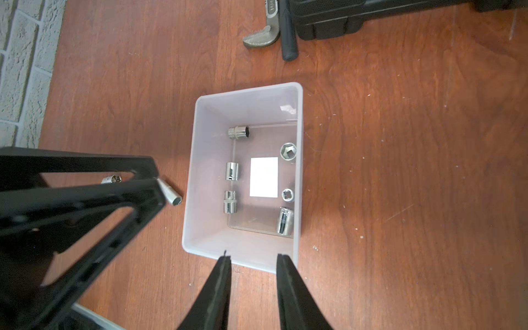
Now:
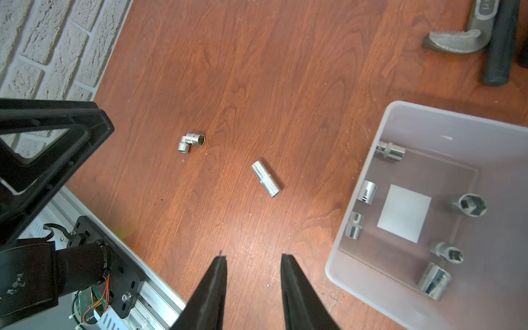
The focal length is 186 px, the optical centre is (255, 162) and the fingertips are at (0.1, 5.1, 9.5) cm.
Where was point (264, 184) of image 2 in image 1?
[165, 194]
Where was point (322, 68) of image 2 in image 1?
[190, 87]
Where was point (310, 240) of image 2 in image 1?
[210, 230]
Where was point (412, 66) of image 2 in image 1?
[245, 64]
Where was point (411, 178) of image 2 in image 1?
[263, 148]
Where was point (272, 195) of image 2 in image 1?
[172, 202]
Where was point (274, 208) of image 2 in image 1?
[181, 214]
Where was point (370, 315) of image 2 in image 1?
[264, 274]
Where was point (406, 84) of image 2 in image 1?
[244, 79]
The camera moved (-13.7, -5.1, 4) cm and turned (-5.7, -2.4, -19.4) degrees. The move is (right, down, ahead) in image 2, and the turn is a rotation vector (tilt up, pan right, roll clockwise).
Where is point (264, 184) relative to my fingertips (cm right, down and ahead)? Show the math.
In image 1: (165, 194)
Lens distortion: small
Without the rotation = (165, 194) rotated by (5.7, 2.4, 19.4) degrees = (172, 146)
Disparity in x = 172 - 264 = -92 px
Pixels from centre = 172 - 255 = -83 px
Depth = (focal length · move right - pixels from centre · move ahead) / disparity = (186 · (-13.7) - (-83) · 4) / (-92) = (-2548.2 - (-332)) / (-92) = -2216.2 / (-92) = 24.1 cm
Right of the camera ≈ 1.2 cm
Down from the camera ≈ 2.7 cm
From the fingertips = (right, down, depth) - fingertips = (1.2, 2.7, 24.1) - (0.1, 5.1, 9.5) = (1.1, -2.4, 14.6) cm
Between the fingers? no
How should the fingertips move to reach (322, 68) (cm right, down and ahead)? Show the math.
In image 1: (190, 87)
Lens distortion: small
Without the rotation = (190, 87) rotated by (5.7, 2.4, 19.4) degrees = (228, 49)
Disparity in x = 228 - 322 = -94 px
Pixels from centre = 228 - 255 = -27 px
Depth = (focal length · move right - pixels from centre · move ahead) / disparity = (186 · (-13.7) - (-27) · 4) / (-94) = (-2548.2 - (-108)) / (-94) = -2440.2 / (-94) = 26.0 cm
Right of the camera ≈ 9.4 cm
Down from the camera ≈ -12.2 cm
From the fingertips = (right, down, depth) - fingertips = (9.4, -12.2, 26.0) - (0.1, 5.1, 9.5) = (9.3, -17.3, 16.5) cm
Between the fingers? no
